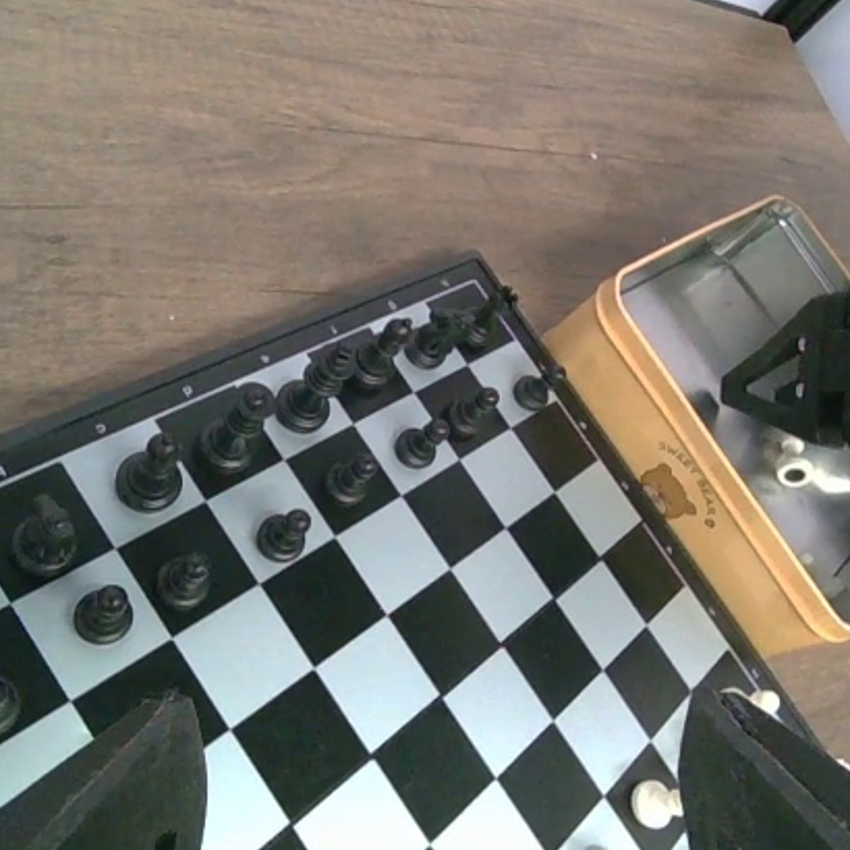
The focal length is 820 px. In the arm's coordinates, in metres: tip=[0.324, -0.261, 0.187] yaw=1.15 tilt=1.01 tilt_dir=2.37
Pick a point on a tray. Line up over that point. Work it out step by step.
Tray: at (681, 463)
Where the gripper would land: (152, 825)
Error right in the image ≈ 0.187 m
Error up in the image ≈ 0.141 m
Image right, in the arm's axes = (cos(yaw), sin(yaw)) = (cos(1.15), sin(1.15)) = (0.408, 0.913)
Image up, in the arm's axes = (-sin(yaw), cos(yaw)) = (-0.913, 0.408)
Move = error right × image right + error up × image up = 0.187 × (0.408, 0.913) + 0.141 × (-0.913, 0.408) = (-0.052, 0.228) m
Target = tip + move = (0.324, -0.261) + (-0.052, 0.228) = (0.272, -0.033) m
Length of the move = √((-0.052)² + 0.228²) = 0.234 m
Lined up already (within 0.02 m)? 0.234 ≥ 0.02, so no
